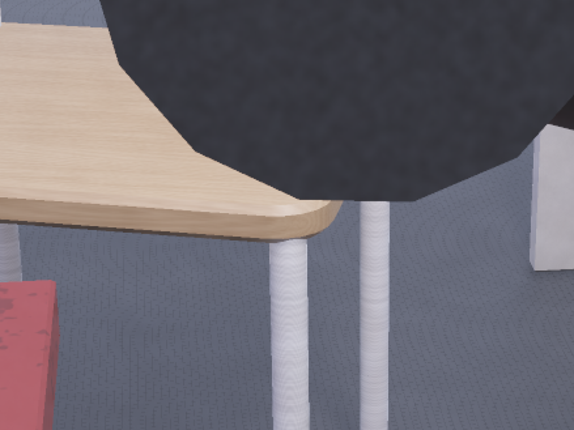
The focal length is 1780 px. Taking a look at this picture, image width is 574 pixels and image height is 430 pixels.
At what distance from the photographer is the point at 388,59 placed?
259 millimetres

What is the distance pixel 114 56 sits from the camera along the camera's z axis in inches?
64.33

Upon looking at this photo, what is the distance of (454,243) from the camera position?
7.789 feet

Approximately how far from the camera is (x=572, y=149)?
2.22 m

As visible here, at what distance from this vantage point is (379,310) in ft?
5.71

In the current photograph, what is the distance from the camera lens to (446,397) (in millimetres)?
1979

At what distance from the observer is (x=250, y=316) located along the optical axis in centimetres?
217.9
